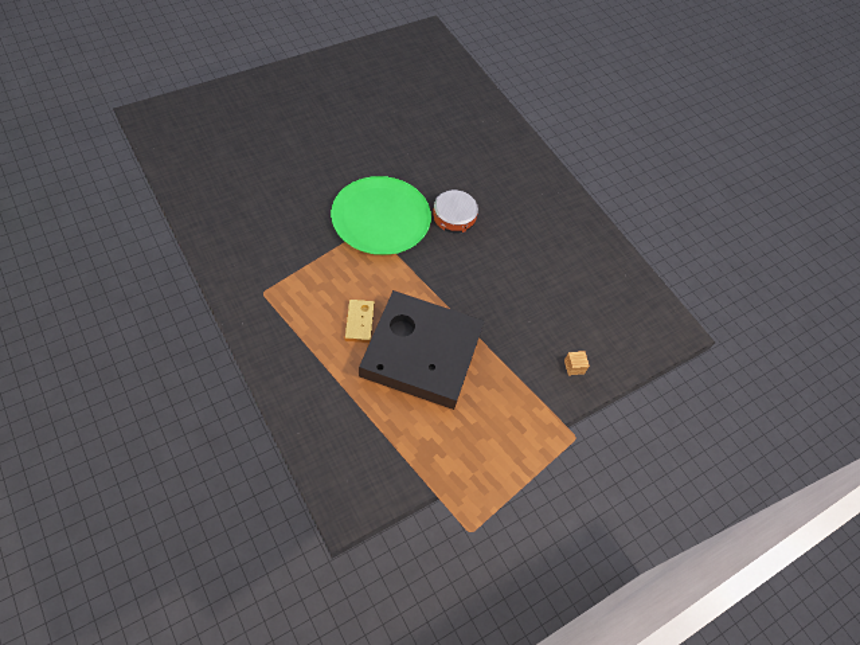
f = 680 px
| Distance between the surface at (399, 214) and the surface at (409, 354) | 326 mm |
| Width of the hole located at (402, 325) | 43 mm |
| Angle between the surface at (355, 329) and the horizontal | 1 degree |
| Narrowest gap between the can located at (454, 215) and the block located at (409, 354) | 185 mm |
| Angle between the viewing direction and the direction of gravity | 31 degrees |
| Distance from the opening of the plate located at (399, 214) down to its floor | 12 mm |
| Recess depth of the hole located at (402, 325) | 22 mm |
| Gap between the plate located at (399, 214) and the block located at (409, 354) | 93 mm |
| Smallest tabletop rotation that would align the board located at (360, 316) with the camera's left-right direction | 88 degrees |
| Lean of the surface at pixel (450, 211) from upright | 89 degrees |
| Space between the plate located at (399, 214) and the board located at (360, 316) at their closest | 100 mm |
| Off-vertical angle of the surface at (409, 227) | 90 degrees |
